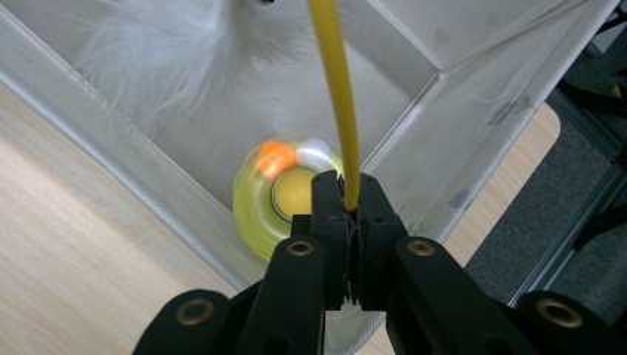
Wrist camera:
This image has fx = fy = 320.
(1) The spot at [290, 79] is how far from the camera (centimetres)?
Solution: 33.7 centimetres
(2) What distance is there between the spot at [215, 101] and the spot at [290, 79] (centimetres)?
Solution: 8.1 centimetres
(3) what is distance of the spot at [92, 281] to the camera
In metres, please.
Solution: 0.302 metres
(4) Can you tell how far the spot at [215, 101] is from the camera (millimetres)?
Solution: 325 millimetres
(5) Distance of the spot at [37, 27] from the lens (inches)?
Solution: 12.1 inches
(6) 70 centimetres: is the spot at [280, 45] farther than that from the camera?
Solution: No
